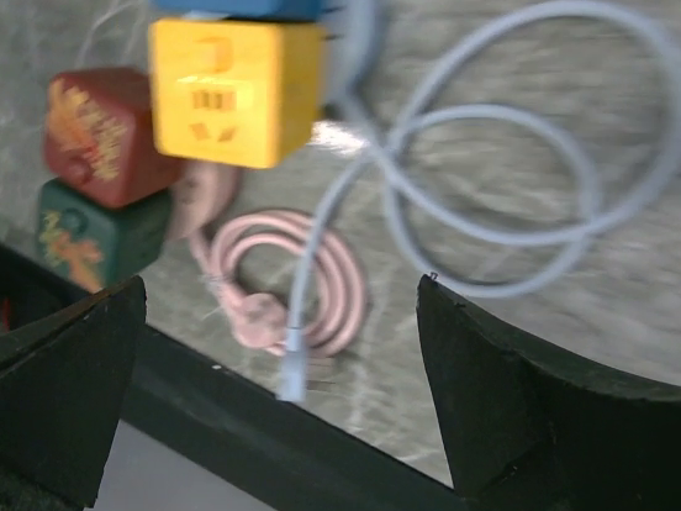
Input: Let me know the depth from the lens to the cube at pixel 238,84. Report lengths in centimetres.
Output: about 20.0 cm
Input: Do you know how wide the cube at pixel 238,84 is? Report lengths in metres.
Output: about 0.076 m
